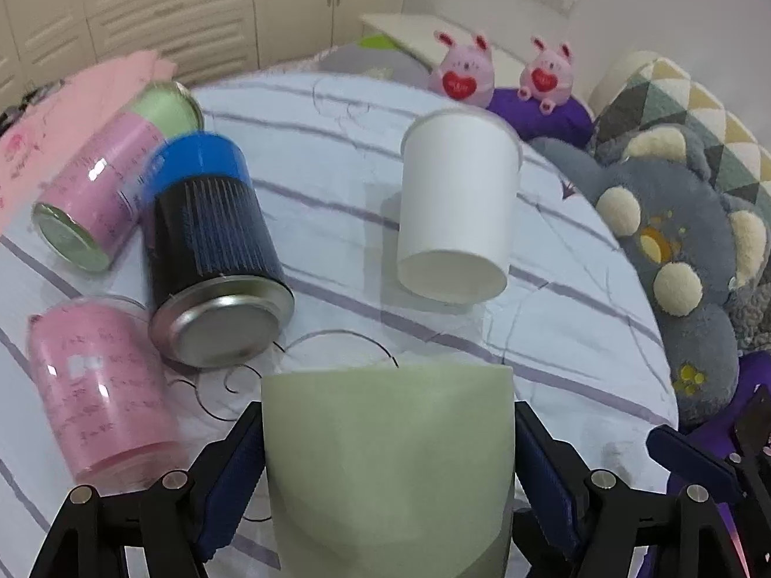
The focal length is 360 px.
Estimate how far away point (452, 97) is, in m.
0.51
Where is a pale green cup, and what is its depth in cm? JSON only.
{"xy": [395, 488], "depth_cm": 7.8}
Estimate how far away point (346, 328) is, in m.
0.17
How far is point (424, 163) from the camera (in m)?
0.17
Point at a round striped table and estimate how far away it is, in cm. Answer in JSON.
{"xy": [570, 336], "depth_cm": 18.5}
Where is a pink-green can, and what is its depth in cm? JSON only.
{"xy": [108, 184], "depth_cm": 15.1}
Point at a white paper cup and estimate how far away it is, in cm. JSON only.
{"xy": [456, 208], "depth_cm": 15.2}
